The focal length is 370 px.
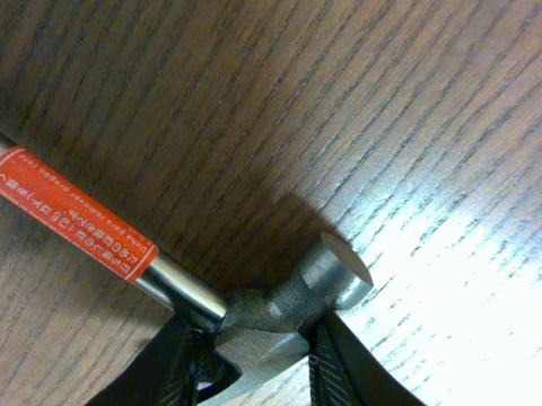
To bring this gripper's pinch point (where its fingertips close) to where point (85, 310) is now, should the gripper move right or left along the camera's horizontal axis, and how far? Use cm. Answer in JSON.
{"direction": "left", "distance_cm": 4.4}

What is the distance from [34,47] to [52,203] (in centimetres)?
3.3

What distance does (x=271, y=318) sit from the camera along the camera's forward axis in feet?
0.273

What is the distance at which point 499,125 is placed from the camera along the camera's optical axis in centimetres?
8.1

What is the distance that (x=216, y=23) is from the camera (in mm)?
72

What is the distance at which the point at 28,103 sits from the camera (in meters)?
0.076

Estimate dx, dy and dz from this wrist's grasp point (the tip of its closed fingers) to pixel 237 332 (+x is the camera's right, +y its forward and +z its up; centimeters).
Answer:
(-0.2, -1.2, 0.5)

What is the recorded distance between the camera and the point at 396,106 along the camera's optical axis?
79mm

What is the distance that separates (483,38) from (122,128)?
0.253 ft

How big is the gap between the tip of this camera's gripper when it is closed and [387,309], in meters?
0.037

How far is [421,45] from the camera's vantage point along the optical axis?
0.075m

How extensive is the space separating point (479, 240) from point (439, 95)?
0.037 meters

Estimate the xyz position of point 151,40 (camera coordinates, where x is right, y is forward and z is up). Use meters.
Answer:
(-0.024, 0.073, 0.033)

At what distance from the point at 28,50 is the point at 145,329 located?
2.87 inches

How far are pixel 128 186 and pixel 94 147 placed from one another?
11 millimetres

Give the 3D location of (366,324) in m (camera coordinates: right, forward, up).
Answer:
(0.025, 0.099, -0.032)

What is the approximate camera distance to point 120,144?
80mm

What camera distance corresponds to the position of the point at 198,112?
0.078 meters

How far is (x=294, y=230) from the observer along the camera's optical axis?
89 mm

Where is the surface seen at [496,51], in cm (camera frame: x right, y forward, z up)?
(4.5, 7.6, 3.1)
